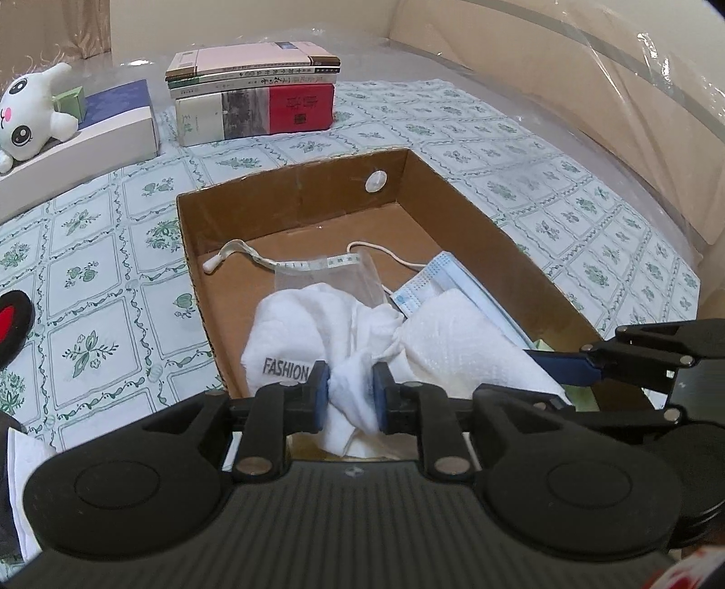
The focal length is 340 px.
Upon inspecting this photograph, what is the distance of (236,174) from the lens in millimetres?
348

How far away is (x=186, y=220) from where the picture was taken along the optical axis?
23.1 cm

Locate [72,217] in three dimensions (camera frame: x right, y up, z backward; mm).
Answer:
(-314, 77, -274)

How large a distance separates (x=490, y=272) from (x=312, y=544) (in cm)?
25.4

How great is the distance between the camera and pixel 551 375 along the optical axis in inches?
6.19

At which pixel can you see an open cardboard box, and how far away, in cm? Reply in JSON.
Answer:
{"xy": [295, 181], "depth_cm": 26.5}

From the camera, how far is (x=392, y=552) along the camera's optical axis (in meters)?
0.04

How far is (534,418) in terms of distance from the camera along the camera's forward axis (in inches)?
3.02

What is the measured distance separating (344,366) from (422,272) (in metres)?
0.14

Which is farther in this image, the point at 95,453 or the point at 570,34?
the point at 570,34

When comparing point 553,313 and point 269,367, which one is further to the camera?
point 553,313

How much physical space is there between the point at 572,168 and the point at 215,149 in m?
0.66

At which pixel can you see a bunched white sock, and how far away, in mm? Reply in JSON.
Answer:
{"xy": [295, 330], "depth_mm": 153}

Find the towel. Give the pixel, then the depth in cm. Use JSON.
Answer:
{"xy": [453, 335], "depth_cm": 17.7}

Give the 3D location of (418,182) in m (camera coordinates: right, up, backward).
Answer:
(0.061, 0.098, -0.306)

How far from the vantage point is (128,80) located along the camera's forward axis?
593mm

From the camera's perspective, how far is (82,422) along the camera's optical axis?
15.9 cm

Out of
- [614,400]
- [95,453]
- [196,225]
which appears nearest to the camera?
[95,453]

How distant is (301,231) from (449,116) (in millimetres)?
483

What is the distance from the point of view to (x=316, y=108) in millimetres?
430
